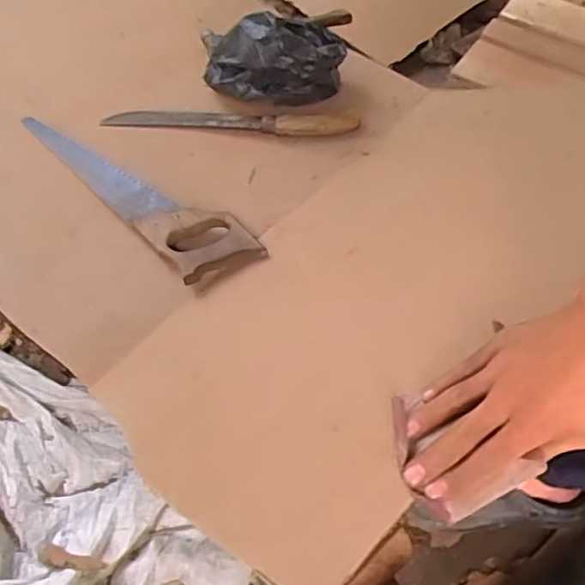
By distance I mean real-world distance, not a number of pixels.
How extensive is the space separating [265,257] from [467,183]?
244 mm

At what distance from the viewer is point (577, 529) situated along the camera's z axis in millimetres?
866

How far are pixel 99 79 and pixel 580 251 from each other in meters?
0.736

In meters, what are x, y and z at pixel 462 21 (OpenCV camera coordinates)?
(0.394, -0.628, 1.393)

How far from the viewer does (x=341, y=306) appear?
59.1 cm

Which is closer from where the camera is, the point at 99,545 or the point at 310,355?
the point at 310,355

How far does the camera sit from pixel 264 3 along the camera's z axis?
1509 mm

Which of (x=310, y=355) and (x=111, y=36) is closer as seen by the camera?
(x=310, y=355)

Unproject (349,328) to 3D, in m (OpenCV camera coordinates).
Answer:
(0.054, 0.033, 0.565)

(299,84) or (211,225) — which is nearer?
(211,225)

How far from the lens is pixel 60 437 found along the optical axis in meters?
0.913

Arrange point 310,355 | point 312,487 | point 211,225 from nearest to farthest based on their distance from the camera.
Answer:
point 312,487 < point 310,355 < point 211,225

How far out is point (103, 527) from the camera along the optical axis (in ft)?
2.806

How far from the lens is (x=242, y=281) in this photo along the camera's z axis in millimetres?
670

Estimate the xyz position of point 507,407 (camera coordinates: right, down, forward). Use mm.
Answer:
(138, 73, 386)

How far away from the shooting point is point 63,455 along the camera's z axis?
89.8 centimetres

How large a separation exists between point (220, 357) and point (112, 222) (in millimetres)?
258

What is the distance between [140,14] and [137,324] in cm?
60.8

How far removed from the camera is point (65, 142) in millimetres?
821

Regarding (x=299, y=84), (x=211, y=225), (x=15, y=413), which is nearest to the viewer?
(x=211, y=225)

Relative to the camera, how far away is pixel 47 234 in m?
0.727

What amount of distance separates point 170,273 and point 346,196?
0.229 metres

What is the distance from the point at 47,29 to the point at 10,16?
0.205 feet
